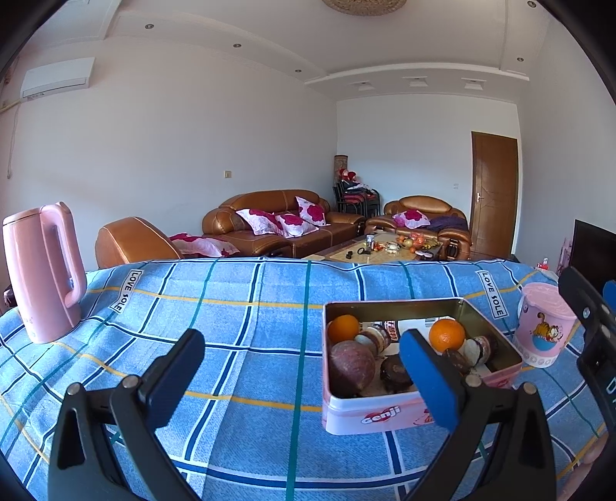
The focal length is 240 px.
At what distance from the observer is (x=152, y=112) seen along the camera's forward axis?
5.327 ft

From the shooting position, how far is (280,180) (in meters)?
3.243

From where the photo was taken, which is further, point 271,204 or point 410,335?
point 271,204

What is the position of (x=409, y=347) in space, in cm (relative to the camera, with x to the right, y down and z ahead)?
(4.9, 3.8, 9.5)

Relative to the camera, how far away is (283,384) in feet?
0.690

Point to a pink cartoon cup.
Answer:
(543, 327)

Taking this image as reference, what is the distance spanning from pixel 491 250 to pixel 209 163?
445.2 cm

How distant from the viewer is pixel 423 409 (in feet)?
0.462

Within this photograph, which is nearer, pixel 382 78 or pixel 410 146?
pixel 382 78

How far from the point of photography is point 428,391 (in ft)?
0.236

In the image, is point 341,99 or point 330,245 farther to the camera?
point 341,99

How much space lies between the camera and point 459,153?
2.983 metres

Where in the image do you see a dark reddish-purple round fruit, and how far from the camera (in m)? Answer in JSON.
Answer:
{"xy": [351, 368], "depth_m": 0.177}

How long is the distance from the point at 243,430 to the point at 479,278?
15.66 inches

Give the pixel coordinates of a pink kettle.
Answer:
(42, 269)

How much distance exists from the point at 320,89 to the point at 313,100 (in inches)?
11.09

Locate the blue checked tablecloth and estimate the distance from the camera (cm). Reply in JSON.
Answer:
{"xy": [246, 331], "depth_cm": 29.3}

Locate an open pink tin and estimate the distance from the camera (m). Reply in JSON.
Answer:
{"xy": [369, 414], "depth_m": 0.142}

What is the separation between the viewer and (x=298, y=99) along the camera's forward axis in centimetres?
317.6

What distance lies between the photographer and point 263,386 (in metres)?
0.205

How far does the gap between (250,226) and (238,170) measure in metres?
0.882

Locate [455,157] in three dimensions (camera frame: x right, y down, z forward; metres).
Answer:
(2.602, -1.778, 3.050)
